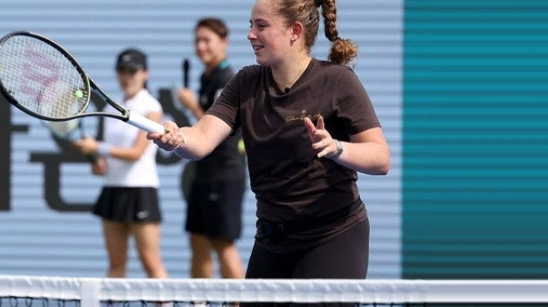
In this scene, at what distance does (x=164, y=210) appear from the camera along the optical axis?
16.4m

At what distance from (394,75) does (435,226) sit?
103cm

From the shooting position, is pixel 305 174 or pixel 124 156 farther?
pixel 124 156

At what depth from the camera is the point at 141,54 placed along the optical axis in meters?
13.9

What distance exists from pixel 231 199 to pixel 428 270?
3130 mm

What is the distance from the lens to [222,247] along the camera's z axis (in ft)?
44.6

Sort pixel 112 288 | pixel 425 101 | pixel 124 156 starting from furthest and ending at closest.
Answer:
pixel 425 101 > pixel 124 156 > pixel 112 288

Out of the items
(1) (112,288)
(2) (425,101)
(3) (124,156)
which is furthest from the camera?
(2) (425,101)

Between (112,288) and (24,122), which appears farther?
(24,122)

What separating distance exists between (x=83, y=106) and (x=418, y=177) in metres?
8.22

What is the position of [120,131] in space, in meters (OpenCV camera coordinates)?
(-0.84, -0.12, 13.56)

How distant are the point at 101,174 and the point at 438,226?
127 inches

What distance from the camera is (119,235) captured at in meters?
13.6

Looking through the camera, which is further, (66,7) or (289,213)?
(66,7)

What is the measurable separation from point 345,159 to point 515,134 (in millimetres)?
9028

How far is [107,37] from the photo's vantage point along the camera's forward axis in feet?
54.2

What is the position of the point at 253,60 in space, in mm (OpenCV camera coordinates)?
(-132, -607, 16170)

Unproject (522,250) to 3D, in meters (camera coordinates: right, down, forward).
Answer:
(1.63, 0.64, 16.28)

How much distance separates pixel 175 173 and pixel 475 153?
1.97 meters

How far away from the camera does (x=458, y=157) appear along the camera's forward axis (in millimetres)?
16261

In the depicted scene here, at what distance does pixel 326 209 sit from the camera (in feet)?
25.1

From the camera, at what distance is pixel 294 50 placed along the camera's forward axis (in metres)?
7.80

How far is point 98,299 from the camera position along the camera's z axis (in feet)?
23.1
